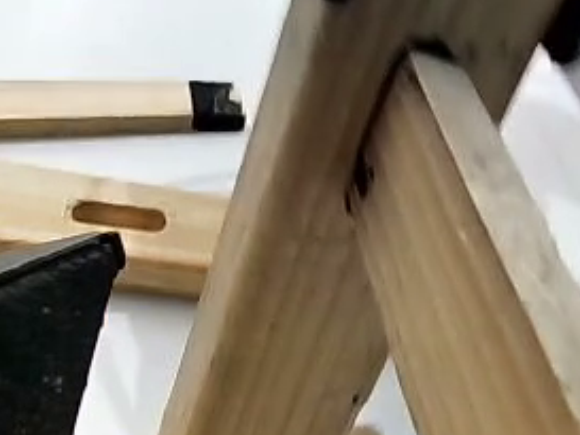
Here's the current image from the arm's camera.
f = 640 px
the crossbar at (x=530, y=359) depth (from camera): 6.4 centimetres.
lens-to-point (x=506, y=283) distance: 6.8 centimetres.
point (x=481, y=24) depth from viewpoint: 9.2 centimetres.
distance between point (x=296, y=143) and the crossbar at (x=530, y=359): 4.9 centimetres.
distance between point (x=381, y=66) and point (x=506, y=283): 4.0 centimetres.
